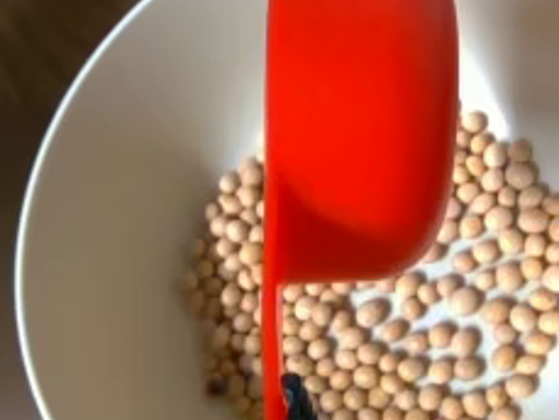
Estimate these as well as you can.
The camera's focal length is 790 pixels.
How far off is the surface at (413,416) from the surface at (511,10)?
[A] 8.7 inches
[B] 2.2 inches
[C] 4.4 inches
[D] 17.3 inches
Answer: [C]
How far away from the viewer does the surface at (79,50) sit?
[A] 39.0 inches
[B] 23.6 inches
[C] 14.3 inches
Answer: [C]
Of the two, the surface at (511,10) and the surface at (169,220), which is closest to the camera?
[A] the surface at (511,10)
[B] the surface at (169,220)
Answer: [A]
How far does the camera sit from the surface at (389,352)?
[A] 9.0 inches
[B] 40.8 inches
[C] 19.2 inches
Answer: [A]
What's the depth of the surface at (147,409) in this frame?
[A] 4.9 inches
[B] 8.6 inches
Answer: [B]
I'm wondering how far the surface at (79,50) is from the surface at (389,352).
[A] 2.0 inches
[B] 17.7 inches
[C] 8.5 inches
[D] 4.1 inches
Answer: [C]
Checking: how far is the surface at (413,416) from my camera right now?
[A] 8.6 inches
[B] 15.5 inches
Answer: [A]
